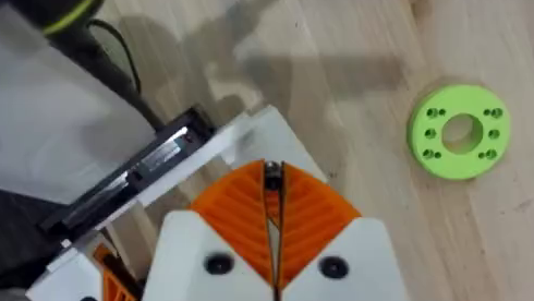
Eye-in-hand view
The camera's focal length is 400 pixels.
- Compute the depth of the spot at pixel (381, 61) in camera coordinates. No need to be exact.
- approx. 373 mm
- Compute the depth of the black holder located at (135, 173) in camera coordinates. No need to be exact.
- approx. 199 mm
- Compute the depth of the spot at pixel (491, 175) in camera coordinates. No need to be exact.
- approx. 392 mm
- Compute the depth of the spot at pixel (458, 290) in camera coordinates. No need to be exact.
- approx. 418 mm
- Compute the depth of the spot at pixel (317, 42) in camera coordinates. No need to be exact.
- approx. 371 mm
- Compute the depth of the spot at pixel (322, 24) in camera coordinates. No need to be exact.
- approx. 368 mm
- Which has the larger depth value, the spot at pixel (6, 215) or the spot at pixel (278, 106)?
- the spot at pixel (6, 215)
- Not the pixel distance, the real one: how far is the black holder located at (135, 173) from the spot at pixel (6, 215)? No need to be exact.
- approx. 1507 mm
